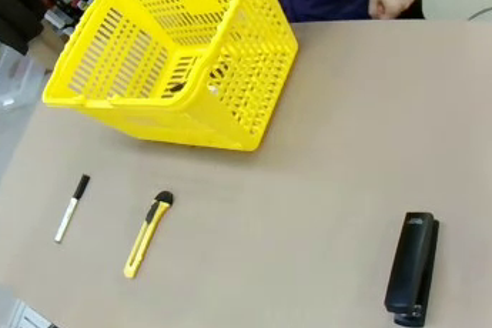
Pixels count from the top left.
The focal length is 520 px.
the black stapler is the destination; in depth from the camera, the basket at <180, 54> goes closer
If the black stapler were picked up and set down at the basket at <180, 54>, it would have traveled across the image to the left.
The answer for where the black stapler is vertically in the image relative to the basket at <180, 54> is down.
